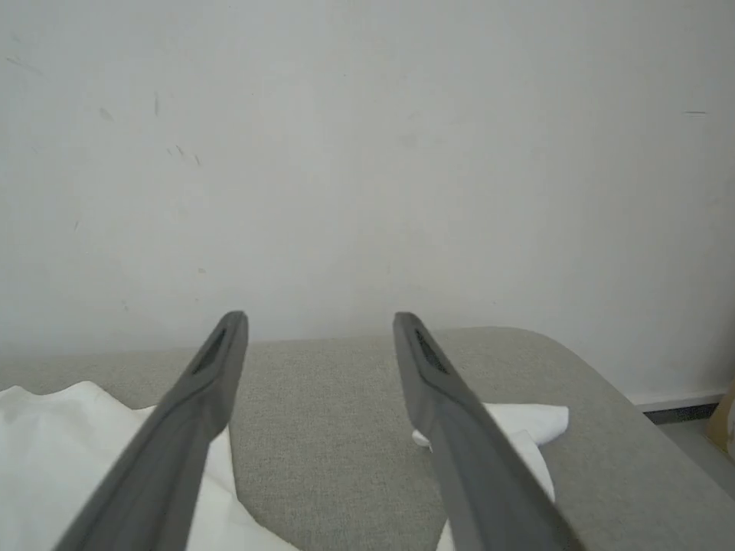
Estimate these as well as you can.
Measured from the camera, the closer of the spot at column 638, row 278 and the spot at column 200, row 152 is the spot at column 200, row 152.
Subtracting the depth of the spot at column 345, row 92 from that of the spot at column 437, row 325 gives 6.9 in.
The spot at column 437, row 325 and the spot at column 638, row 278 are 13.0 in apart.
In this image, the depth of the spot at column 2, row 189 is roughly 16.9 in.
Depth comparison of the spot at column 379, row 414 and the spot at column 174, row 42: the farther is the spot at column 174, row 42.
